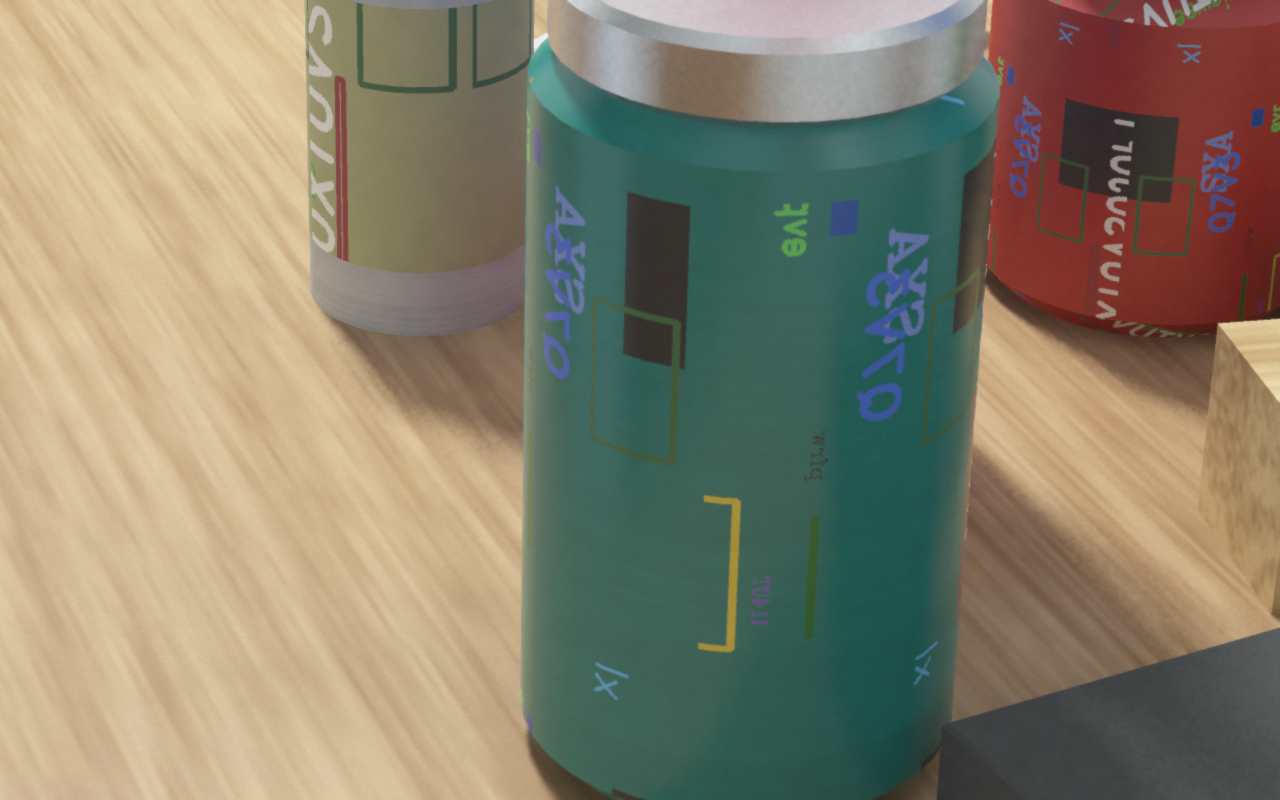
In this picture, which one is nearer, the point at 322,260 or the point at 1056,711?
the point at 1056,711

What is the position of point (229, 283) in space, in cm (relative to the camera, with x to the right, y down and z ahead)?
(-9.1, -2.6, 79.9)

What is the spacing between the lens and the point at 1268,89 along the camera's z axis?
75.8cm

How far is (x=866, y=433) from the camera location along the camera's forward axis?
57.8 centimetres

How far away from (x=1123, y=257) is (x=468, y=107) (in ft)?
0.471

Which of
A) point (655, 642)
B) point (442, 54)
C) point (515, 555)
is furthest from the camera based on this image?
point (442, 54)

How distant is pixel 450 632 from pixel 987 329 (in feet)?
0.565

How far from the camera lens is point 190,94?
0.893m

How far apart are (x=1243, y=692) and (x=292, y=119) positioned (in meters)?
0.343

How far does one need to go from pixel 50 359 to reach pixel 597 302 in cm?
22.4

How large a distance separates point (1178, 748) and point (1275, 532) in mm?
86

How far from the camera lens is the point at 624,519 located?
58.8 centimetres

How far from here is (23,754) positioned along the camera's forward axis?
0.631 meters

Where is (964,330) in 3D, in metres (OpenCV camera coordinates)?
(0.053, -0.011, 0.587)

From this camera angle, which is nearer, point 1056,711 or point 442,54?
point 1056,711

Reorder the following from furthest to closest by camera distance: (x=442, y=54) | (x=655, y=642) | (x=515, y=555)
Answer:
(x=442, y=54), (x=515, y=555), (x=655, y=642)

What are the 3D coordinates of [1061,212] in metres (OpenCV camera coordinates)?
(0.090, -0.040, 0.776)

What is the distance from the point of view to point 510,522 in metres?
0.708

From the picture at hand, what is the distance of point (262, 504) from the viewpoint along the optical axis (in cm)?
71.2

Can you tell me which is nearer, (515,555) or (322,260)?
(515,555)

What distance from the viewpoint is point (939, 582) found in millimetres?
607

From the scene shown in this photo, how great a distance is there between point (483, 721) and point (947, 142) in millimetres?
147

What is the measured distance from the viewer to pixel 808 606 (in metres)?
0.590
